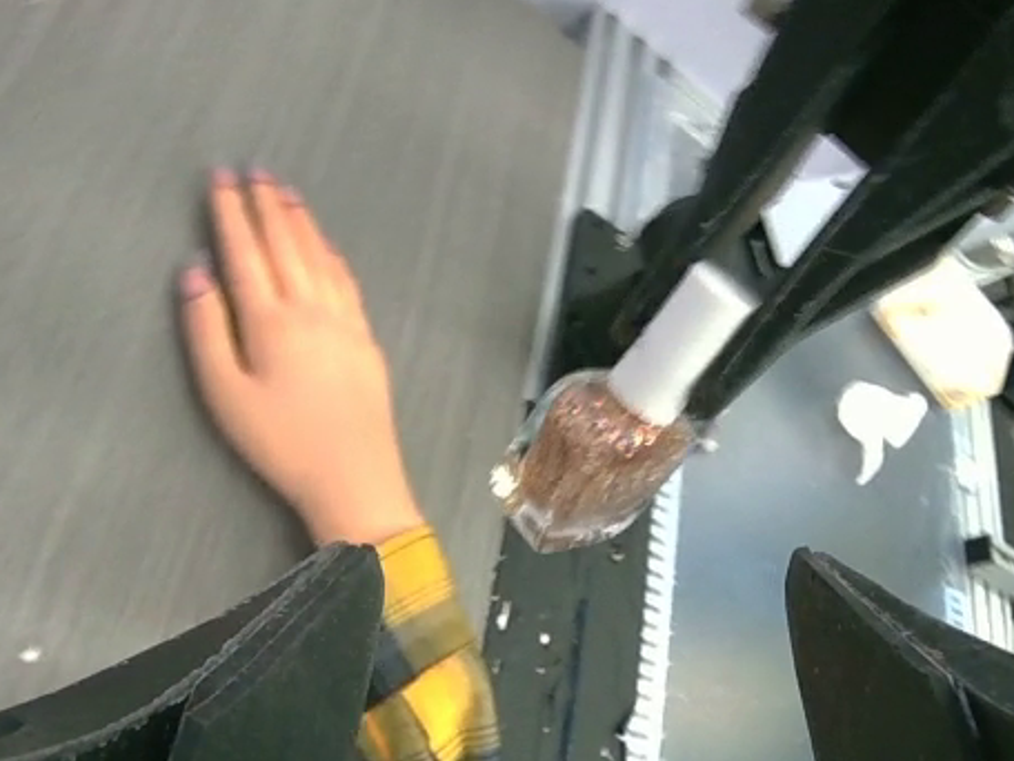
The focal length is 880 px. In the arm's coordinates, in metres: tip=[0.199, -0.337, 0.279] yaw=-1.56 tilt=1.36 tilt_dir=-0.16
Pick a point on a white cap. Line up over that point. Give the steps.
White cap: at (654, 377)
Going straight down, the gripper lands at: (152, 709)
Error right in the picture ≈ 0.013 m
Error up in the picture ≈ 0.037 m
Picture right, in the arm's axes = (cos(yaw), sin(yaw)) = (cos(-1.56), sin(-1.56)) = (0.011, -1.000)
Picture up, in the arm's axes = (-sin(yaw), cos(yaw)) = (1.000, 0.011)
Move = error right × picture right + error up × picture up = 0.013 × (0.011, -1.000) + 0.037 × (1.000, 0.011) = (0.037, -0.013) m
New position = tip + move = (0.199, -0.337) + (0.037, -0.013) = (0.236, -0.350) m
Distance to move = √(0.037² + (-0.013)²) = 0.039 m
Lined up before moving (within 0.02 m)? 0.039 ≥ 0.02, so no
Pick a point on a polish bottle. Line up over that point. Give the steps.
Polish bottle: at (594, 450)
Going straight down, the gripper lands at: (152, 709)
Error right in the picture ≈ 0.009 m
Error up in the picture ≈ 0.025 m
Picture right, in the arm's axes = (cos(yaw), sin(yaw)) = (cos(-1.56), sin(-1.56)) = (0.011, -1.000)
Picture up, in the arm's axes = (-sin(yaw), cos(yaw)) = (1.000, 0.011)
Move = error right × picture right + error up × picture up = 0.009 × (0.011, -1.000) + 0.025 × (1.000, 0.011) = (0.025, -0.009) m
New position = tip + move = (0.199, -0.337) + (0.025, -0.009) = (0.224, -0.346) m
Distance to move = √(0.025² + (-0.009)²) = 0.027 m
Lined up before moving (within 0.02 m)? 0.027 ≥ 0.02, so no
